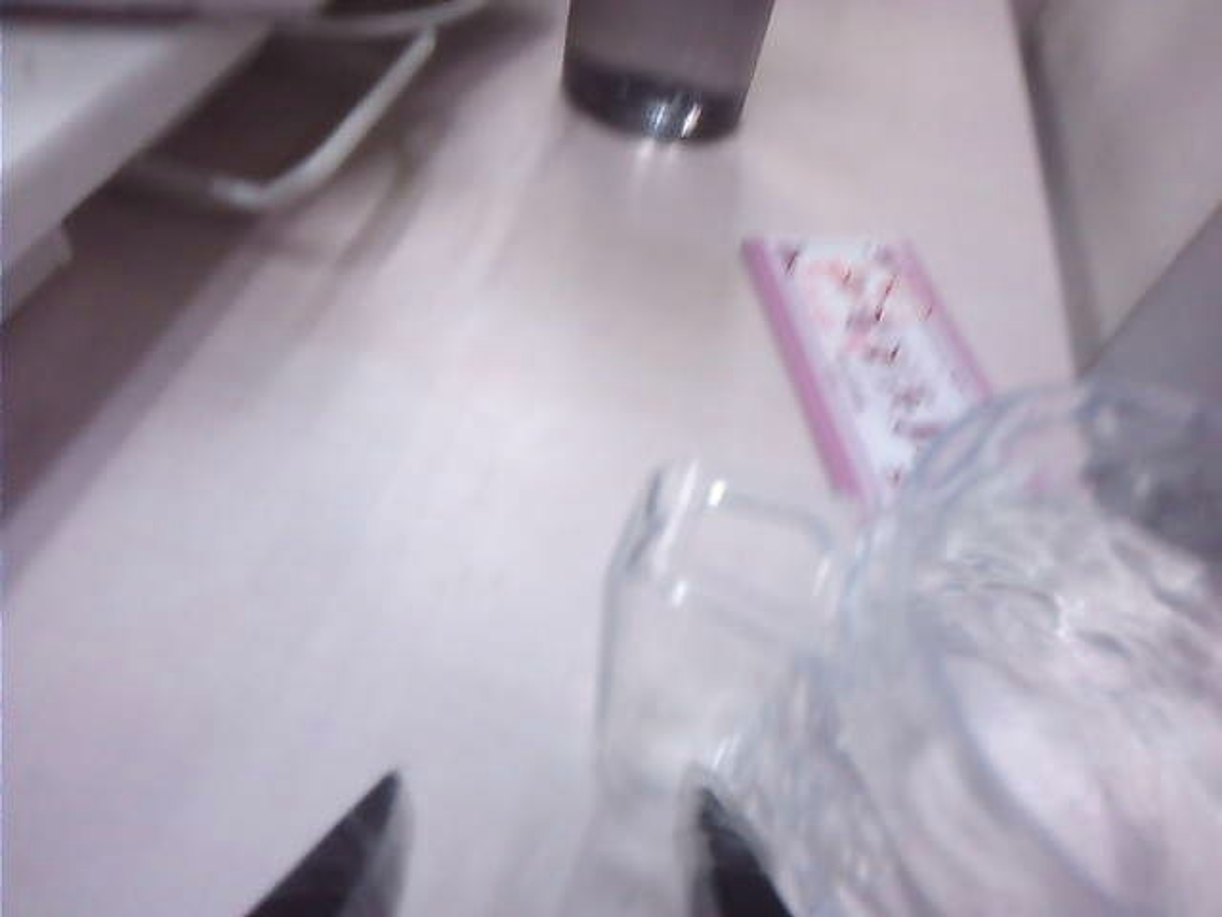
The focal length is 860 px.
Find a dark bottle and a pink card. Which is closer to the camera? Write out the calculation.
Dark bottle: at (669, 65), depth ≈ 29.8 cm
Pink card: at (879, 352), depth ≈ 25.9 cm
Compare the depths: 25.9 < 29.8
Answer: pink card
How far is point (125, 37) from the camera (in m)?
0.19
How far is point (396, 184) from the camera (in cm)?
26.9
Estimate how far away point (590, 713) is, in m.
0.17
